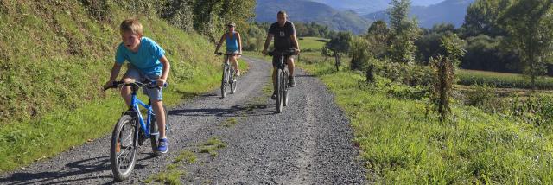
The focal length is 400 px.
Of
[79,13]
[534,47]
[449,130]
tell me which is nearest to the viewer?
[449,130]

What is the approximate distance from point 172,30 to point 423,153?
17850 mm

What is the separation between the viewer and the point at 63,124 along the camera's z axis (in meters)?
7.86

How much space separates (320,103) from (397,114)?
2.70m

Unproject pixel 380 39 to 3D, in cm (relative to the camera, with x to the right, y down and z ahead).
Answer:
(1316, -672, 5056)

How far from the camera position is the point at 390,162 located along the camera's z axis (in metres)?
5.64

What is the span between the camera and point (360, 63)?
99.7 ft

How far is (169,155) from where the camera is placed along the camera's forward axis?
20.7ft

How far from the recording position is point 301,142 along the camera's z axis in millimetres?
7102

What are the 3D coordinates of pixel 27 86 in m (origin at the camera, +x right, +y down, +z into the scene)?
(-5.21, -0.12, 8.35)

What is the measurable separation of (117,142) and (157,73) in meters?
1.33

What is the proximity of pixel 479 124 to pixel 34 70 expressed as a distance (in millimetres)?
10249

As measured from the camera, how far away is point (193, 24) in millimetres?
29281

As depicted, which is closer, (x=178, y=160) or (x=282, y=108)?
(x=178, y=160)

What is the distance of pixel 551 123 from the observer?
36.6ft

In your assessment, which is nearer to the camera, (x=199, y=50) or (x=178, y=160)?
(x=178, y=160)

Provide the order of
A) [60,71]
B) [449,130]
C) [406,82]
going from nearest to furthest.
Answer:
1. [449,130]
2. [60,71]
3. [406,82]

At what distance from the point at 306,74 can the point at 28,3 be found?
16.4 metres

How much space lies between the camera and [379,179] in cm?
503

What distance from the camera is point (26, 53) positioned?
361 inches

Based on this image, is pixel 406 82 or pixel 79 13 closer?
pixel 79 13

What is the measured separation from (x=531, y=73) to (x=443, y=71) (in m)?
54.9

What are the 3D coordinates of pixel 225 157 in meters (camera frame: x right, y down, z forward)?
(-0.79, 1.01, 6.16)
